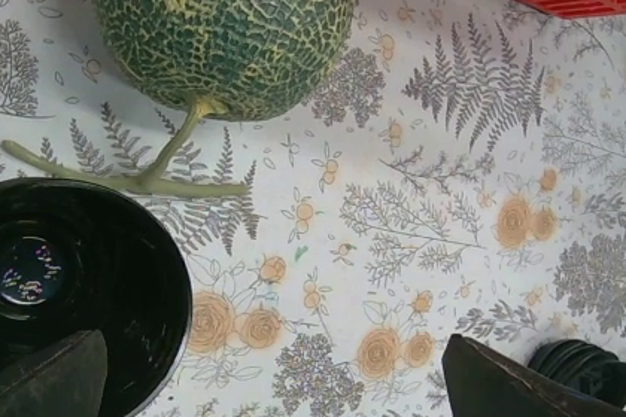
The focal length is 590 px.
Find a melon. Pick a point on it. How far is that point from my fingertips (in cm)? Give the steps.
Where the fingertips would meet: at (275, 348), depth ≈ 14.9 cm
Melon: at (224, 11), depth ≈ 22.3 cm
Forward = object depth - fingertip depth = 22.3 - 14.9 = 7.4 cm
Right of the fingertips ≈ -2.0 cm
Down from the fingertips ≈ -12.0 cm
Total distance = √(forward² + right² + down²) = √(7.4² + (-2.0)² + (-12.0)²) = 14.2 cm
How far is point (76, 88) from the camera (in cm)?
30.5
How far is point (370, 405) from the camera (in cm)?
44.7
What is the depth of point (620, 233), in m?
0.584
